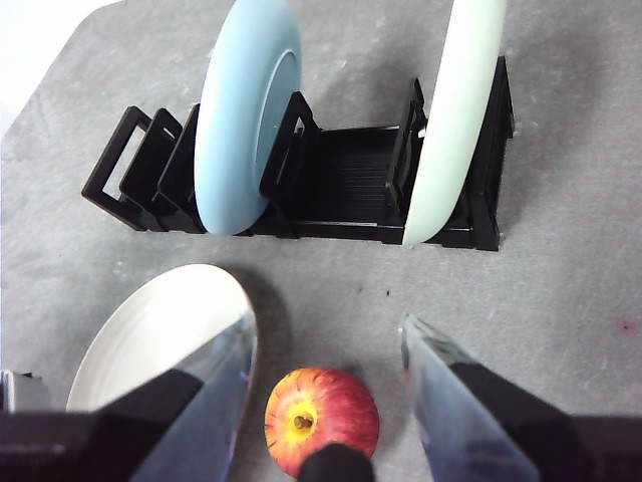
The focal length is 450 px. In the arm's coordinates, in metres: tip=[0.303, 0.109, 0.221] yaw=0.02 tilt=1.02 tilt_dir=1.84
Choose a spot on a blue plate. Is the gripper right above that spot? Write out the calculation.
Blue plate: at (253, 77)
Where the gripper would land: (446, 451)
Offset right in the picture ≈ -0.067 m
Offset up in the picture ≈ 0.197 m
Picture right, in the arm's axes = (cos(yaw), sin(yaw)) = (cos(0.02), sin(0.02)) = (1.000, 0.020)
Picture up, in the arm's axes = (-sin(yaw), cos(yaw)) = (-0.020, 1.000)
Move = offset right * picture right + offset up * picture up = -0.067 * (1.000, 0.020) + 0.197 * (-0.020, 1.000) = (-0.071, 0.196) m
Target = tip + move = (0.303, 0.109) + (-0.071, 0.196) = (0.232, 0.305) m
Length of the move = sqrt((-0.071)^2 + 0.196^2) = 0.208 m
Lined up (within 0.02 m)? 0.208 >= 0.02, so no
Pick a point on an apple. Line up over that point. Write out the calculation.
Apple: at (319, 407)
Where the gripper would land: (446, 451)
Offset right in the picture ≈ -0.063 m
Offset up in the picture ≈ 0.018 m
Picture right, in the arm's axes = (cos(yaw), sin(yaw)) = (cos(0.02), sin(0.02)) = (1.000, 0.020)
Picture up, in the arm's axes = (-sin(yaw), cos(yaw)) = (-0.020, 1.000)
Move = offset right * picture right + offset up * picture up = -0.063 * (1.000, 0.020) + 0.018 * (-0.020, 1.000) = (-0.063, 0.017) m
Target = tip + move = (0.303, 0.109) + (-0.063, 0.017) = (0.240, 0.126) m
Length of the move = sqrt((-0.063)^2 + 0.017^2) = 0.065 m
Already lined up (within 0.02 m)? 0.065 >= 0.02, so no
